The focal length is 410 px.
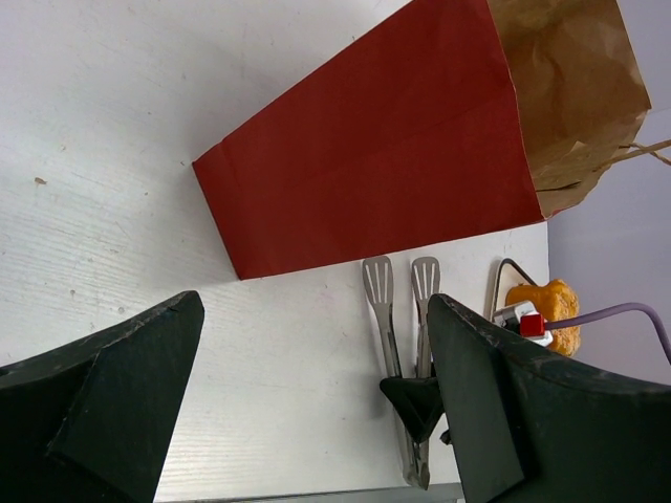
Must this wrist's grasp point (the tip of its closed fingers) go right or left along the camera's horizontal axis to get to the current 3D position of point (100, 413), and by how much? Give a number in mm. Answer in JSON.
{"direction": "left", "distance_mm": 42}

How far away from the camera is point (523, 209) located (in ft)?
0.579

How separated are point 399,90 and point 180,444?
0.985 ft

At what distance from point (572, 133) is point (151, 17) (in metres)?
0.409

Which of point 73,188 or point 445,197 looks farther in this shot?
point 73,188

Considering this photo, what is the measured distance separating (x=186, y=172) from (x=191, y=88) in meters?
0.080

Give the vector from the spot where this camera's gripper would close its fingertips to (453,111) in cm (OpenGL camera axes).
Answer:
(6.3, 8.3, -3.9)

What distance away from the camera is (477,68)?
6.92 inches

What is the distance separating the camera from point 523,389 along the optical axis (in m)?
0.077

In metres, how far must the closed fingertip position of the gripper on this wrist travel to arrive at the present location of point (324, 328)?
0.289

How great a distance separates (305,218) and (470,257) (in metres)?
0.435

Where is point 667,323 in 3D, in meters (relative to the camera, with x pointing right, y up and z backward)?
(0.590, -0.118, -0.706)

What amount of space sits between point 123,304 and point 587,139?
413mm

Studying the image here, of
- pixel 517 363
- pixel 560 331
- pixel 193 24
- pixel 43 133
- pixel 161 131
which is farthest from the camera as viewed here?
pixel 560 331

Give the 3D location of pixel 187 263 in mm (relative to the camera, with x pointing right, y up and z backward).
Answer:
(-118, -7, -344)

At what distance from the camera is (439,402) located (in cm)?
40.4

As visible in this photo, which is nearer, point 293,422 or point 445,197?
point 445,197

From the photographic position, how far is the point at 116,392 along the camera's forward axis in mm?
91

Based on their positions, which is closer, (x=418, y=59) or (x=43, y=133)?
(x=418, y=59)

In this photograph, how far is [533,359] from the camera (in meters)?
0.084

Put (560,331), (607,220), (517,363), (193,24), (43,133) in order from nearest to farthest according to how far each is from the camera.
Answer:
1. (517,363)
2. (43,133)
3. (193,24)
4. (560,331)
5. (607,220)

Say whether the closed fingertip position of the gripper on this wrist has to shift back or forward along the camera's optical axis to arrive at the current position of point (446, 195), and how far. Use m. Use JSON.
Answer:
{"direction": "forward", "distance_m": 0.053}

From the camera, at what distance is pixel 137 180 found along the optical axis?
0.326m

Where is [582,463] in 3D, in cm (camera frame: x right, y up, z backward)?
(3.8, -3.1, -6.1)

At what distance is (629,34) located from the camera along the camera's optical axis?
66.8 cm

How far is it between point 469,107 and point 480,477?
149 millimetres

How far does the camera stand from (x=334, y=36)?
0.503 m
